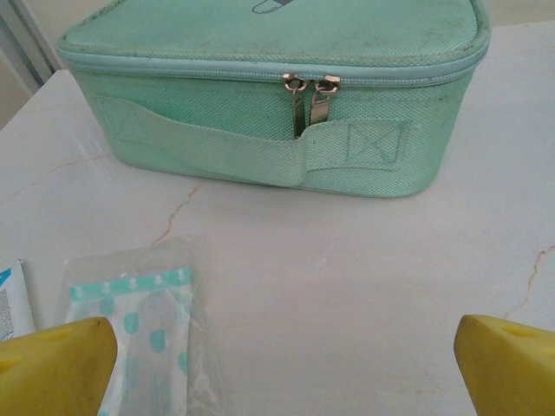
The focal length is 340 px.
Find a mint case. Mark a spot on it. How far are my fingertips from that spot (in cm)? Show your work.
Where the fingertips would meet: pixel (283, 334), depth ≈ 9.4 cm
Mint case: pixel (270, 104), depth ≈ 17.7 cm
Ahead = object depth − fingertip depth = 17.7 − 9.4 = 8.3 cm
Right of the fingertips ≈ -0.6 cm
Down from the fingertips ≈ -8.8 cm
Total distance = √(ahead² + right² + down²) = √(8.3² + (-0.6)² + (-8.8)²) = 12.1 cm
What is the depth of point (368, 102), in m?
0.17
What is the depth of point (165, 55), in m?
0.18
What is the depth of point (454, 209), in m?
0.21
